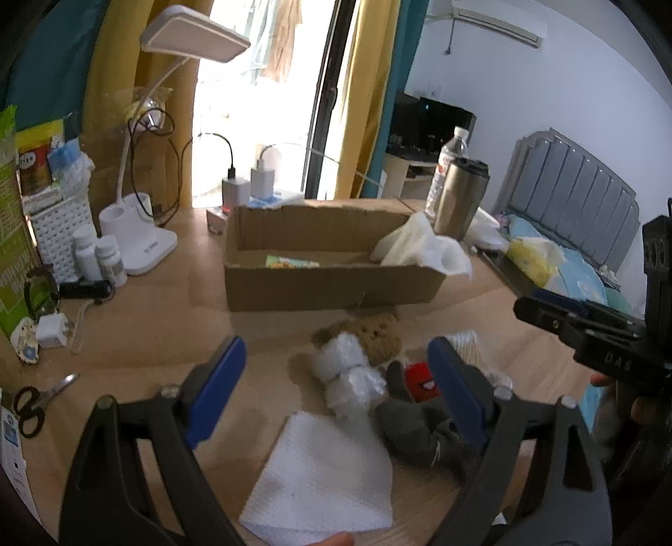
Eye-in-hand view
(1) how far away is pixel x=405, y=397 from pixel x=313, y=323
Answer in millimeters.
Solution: I get 124 mm.
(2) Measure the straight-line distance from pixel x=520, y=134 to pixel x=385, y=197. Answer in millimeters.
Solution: 1428 mm
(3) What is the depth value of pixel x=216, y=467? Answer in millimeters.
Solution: Maybe 133 mm.
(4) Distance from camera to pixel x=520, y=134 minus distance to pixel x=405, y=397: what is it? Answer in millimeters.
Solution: Pixel x=520, y=134 is 1274 mm farther back.
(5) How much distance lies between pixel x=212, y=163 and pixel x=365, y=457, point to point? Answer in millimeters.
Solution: 1916 mm
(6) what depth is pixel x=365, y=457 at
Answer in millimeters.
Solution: Its depth is about 156 mm.
